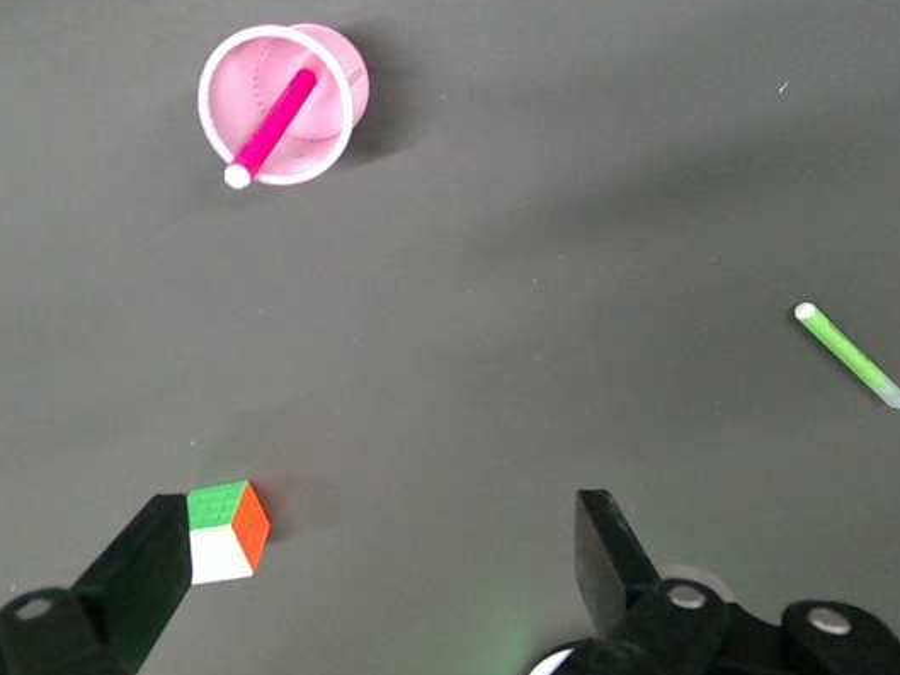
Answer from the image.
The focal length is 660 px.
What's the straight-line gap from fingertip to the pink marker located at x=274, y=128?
~286 millimeters.
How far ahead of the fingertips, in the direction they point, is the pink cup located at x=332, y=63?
~223 millimeters.
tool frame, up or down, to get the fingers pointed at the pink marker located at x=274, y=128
Up.
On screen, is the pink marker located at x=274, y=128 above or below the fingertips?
Above.
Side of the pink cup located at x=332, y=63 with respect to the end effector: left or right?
Left.
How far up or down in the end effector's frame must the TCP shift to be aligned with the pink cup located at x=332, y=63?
169 millimeters up.
